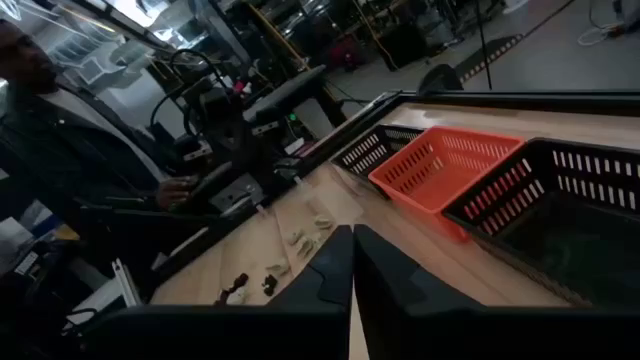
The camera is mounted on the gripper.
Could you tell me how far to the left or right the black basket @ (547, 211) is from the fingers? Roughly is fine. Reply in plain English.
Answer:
The sideways correction needed to align the end effector with the black basket @ (547, 211) is 19 centimeters right.
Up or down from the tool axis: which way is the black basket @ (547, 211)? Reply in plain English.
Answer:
In the gripper frame, pointing straight at the black basket @ (547, 211) requires the gripper to move down.
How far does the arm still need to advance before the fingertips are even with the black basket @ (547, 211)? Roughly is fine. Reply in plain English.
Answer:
Only counting the approach direction, the black basket @ (547, 211) is forward of the fingertip plane by 16 centimeters.
